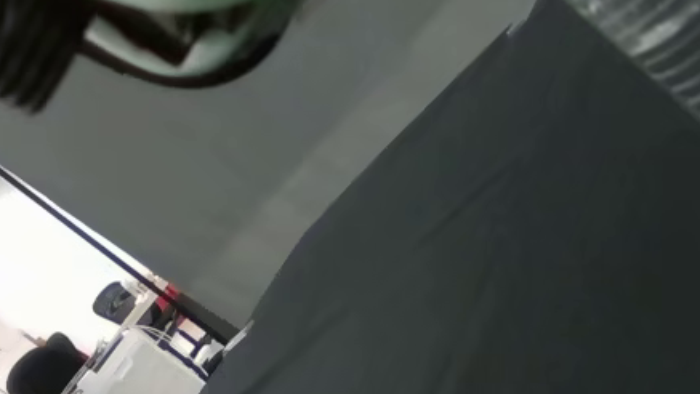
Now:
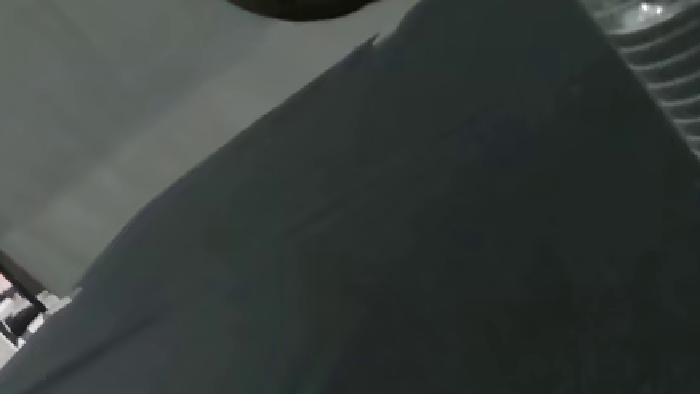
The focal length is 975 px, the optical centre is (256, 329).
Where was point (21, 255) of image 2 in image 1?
[207, 300]
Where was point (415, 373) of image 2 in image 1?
[550, 350]
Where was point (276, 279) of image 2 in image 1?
[422, 281]
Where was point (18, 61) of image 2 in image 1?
[181, 118]
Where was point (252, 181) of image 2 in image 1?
[400, 191]
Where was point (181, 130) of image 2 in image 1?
[343, 155]
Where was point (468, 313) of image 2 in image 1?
[599, 282]
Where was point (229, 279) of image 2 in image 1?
[381, 289]
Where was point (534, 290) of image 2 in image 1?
[661, 248]
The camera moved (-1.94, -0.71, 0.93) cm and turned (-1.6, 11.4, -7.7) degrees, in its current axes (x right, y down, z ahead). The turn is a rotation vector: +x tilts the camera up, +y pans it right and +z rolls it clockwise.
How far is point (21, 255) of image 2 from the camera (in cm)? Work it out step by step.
Same point in image 1: (207, 300)
Lens distortion: small
Corrected for the turn = (207, 300) rotated by (1.6, -11.4, 7.7) degrees = (15, 252)
Disparity in x = 15 - 21 = -6 px, too small to triangulate
Depth ≈ 259.2 cm
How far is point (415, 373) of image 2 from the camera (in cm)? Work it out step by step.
Same point in image 1: (550, 350)
Lens distortion: small
Corrected for the turn = (550, 350) rotated by (1.6, -11.4, 7.7) degrees = (345, 347)
Disparity in x = 345 - 415 = -70 px
Pixels from centre = 345 - 256 = 89 px
Depth = (focal length × move right - pixels from centre × move ahead) / disparity = (975 × (-1.94) - 89 × 0.93) / (-70) = (-1891.5 - 82.77) / (-70) = -1974.27 / (-70) = 28.2 cm
